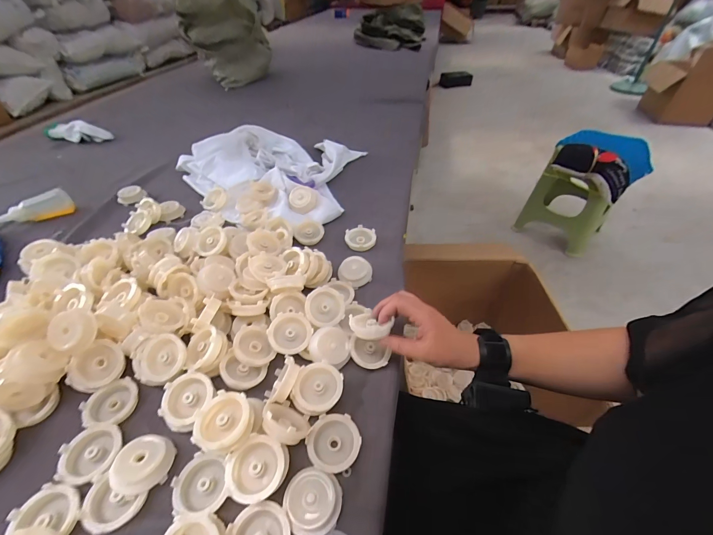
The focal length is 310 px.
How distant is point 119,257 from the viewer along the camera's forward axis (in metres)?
0.485

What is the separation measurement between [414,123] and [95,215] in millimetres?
1073

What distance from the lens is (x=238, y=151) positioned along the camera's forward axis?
797 mm

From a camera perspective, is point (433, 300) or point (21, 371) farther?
point (433, 300)

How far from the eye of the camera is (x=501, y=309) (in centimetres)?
111.4

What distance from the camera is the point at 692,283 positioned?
1.305 m

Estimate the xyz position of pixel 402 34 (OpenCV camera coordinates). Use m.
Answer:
(0.300, -1.518, 1.993)

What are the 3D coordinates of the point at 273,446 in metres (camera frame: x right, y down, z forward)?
(-0.082, 0.177, 0.302)

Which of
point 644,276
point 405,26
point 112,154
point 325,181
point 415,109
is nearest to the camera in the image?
point 325,181

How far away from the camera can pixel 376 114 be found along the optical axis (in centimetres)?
115.9

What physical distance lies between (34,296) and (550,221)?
6.228 feet

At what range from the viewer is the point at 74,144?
0.903 meters

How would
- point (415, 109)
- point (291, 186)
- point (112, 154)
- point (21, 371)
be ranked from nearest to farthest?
point (21, 371)
point (291, 186)
point (112, 154)
point (415, 109)

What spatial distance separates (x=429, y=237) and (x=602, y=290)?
0.850m

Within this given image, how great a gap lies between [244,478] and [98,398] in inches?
8.23

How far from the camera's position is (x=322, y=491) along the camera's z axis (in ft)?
0.958

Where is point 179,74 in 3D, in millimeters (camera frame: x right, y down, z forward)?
(-736, -806, 1273)

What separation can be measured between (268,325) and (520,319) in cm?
102.3

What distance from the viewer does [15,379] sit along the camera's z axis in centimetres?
32.9

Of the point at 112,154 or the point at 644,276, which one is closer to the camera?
the point at 112,154

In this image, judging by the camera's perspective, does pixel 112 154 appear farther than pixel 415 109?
No

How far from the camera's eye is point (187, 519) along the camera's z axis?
0.264 meters

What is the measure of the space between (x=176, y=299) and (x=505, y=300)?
3.364 ft
